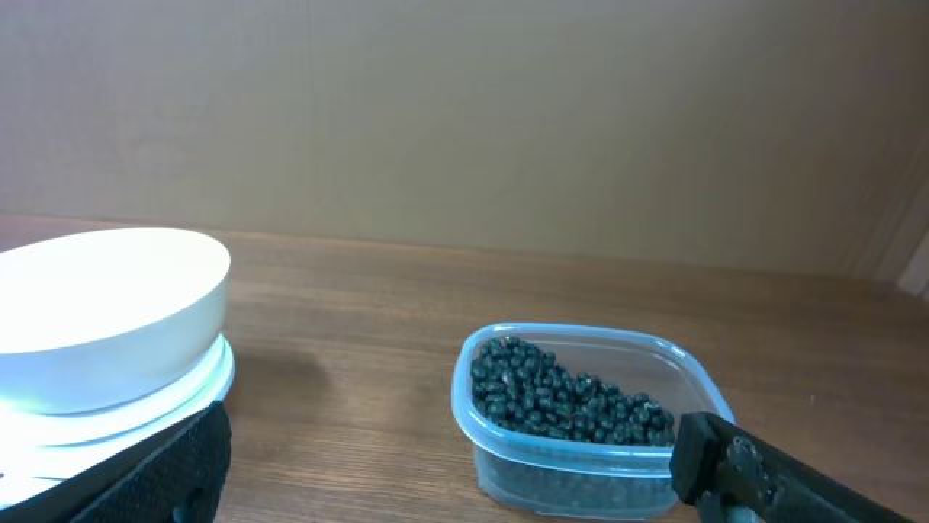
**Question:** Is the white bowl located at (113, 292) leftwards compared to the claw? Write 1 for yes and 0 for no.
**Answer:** 1

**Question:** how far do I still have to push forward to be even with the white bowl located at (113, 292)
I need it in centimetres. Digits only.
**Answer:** 25.4

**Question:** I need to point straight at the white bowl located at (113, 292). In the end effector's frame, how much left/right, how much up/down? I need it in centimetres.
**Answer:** 27.7 left, 10.6 down

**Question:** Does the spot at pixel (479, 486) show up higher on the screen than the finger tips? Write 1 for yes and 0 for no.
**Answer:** 0

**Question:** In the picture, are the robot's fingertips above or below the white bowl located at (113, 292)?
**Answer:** below

